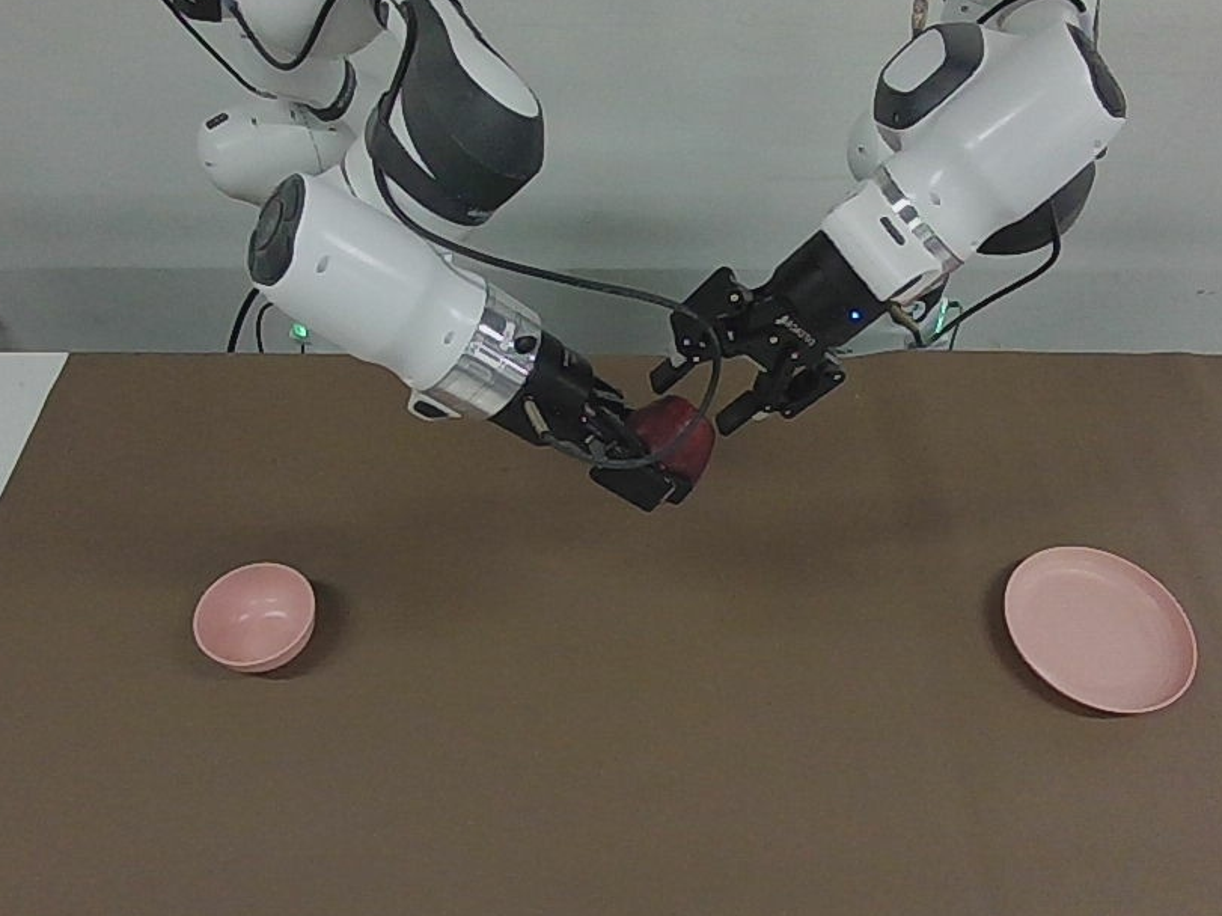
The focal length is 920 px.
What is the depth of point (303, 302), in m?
0.544
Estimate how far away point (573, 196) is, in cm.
177.8
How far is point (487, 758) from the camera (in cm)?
90.6
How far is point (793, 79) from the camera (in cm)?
160.4
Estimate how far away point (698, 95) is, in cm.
162.3
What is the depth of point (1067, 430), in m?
1.165
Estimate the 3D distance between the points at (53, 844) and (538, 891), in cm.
45.0
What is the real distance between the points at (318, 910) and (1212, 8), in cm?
186.8
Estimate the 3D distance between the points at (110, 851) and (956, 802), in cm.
79.2
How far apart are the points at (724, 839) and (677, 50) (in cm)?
129.5
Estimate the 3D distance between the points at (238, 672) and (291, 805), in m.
0.155
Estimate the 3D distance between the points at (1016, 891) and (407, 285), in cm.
74.1
